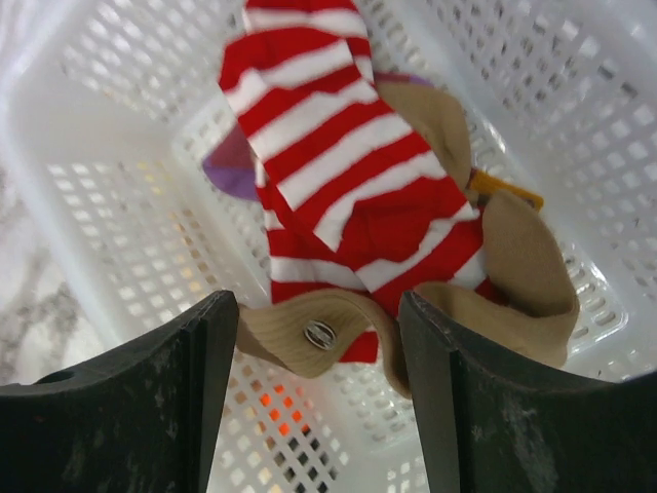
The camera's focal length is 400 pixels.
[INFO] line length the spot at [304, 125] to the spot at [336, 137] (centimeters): 1.8
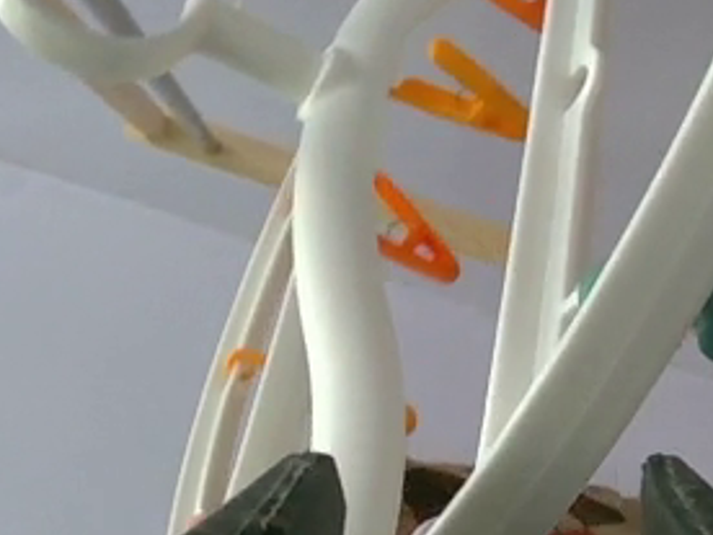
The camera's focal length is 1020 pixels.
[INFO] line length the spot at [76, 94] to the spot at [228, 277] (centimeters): 20.7
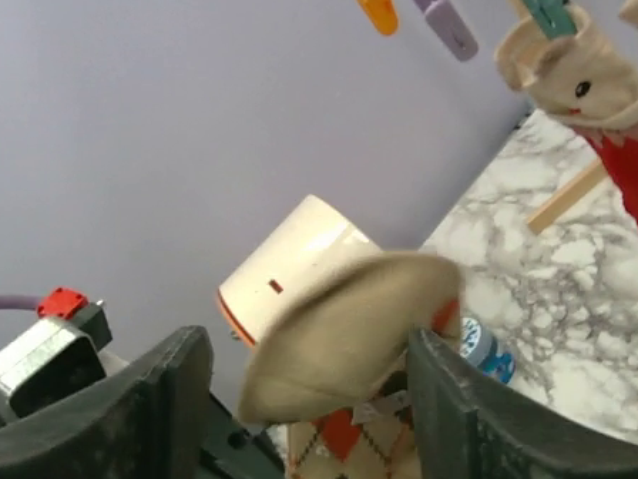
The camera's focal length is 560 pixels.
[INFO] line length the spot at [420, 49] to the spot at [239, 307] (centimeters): 53.0
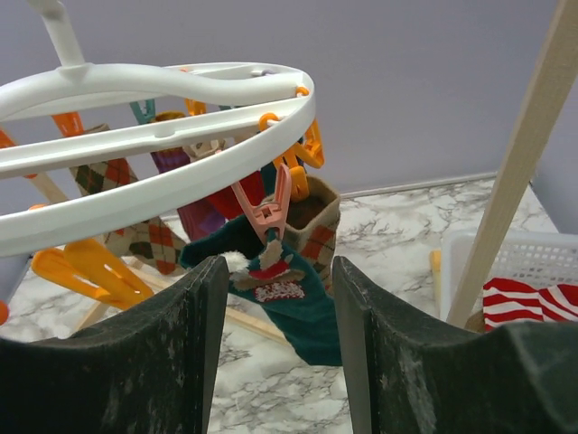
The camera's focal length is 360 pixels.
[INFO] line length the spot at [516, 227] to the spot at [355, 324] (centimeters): 68.1
